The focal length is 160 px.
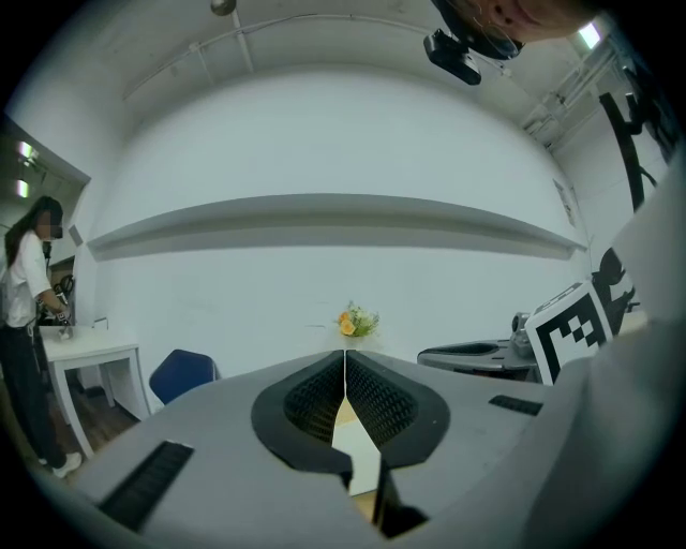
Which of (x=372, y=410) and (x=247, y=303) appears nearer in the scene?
(x=372, y=410)

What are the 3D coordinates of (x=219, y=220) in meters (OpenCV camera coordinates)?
(-0.606, -0.259, 0.660)

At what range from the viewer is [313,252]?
2.244 ft

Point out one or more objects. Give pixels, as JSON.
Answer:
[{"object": "notebook", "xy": [358, 456]}, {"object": "person", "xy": [24, 322]}]

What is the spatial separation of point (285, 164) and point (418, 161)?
58.1 centimetres

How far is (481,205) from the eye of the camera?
606mm

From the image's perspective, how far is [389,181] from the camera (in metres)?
0.581

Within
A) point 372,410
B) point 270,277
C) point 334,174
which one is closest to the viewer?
point 372,410

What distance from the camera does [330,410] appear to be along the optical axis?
8.6 centimetres

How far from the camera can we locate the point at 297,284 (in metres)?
0.658

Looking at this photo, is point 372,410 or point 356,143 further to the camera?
point 356,143

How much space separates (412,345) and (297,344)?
1.621 feet

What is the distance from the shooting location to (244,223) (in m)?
0.680

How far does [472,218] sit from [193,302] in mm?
1449

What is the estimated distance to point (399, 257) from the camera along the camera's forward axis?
71.0 cm

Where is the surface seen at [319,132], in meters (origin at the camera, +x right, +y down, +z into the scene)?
(-0.106, -0.653, 0.607)

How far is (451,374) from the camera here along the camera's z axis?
0.067 metres

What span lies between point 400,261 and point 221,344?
0.893 metres
